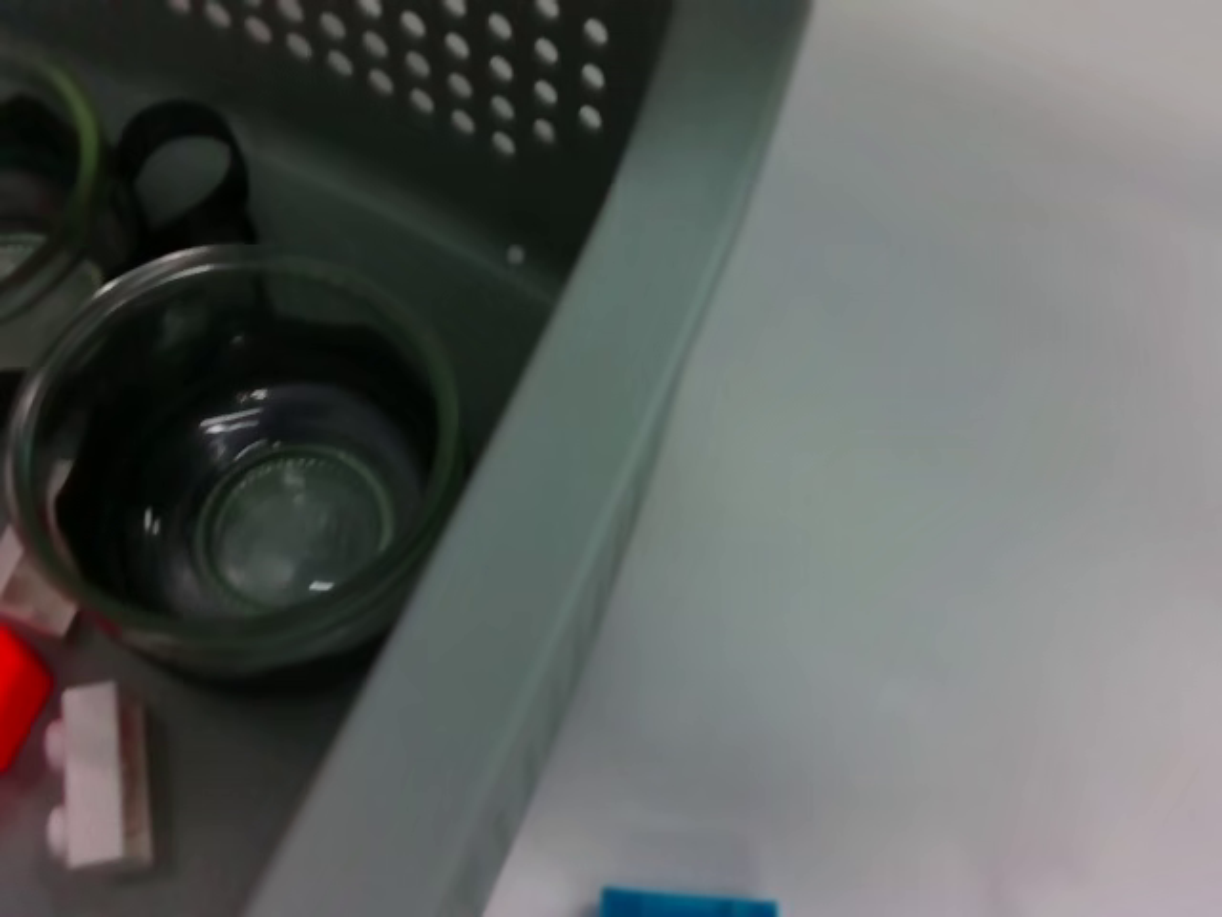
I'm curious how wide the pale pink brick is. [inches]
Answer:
0.6
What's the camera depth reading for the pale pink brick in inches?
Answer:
8.1
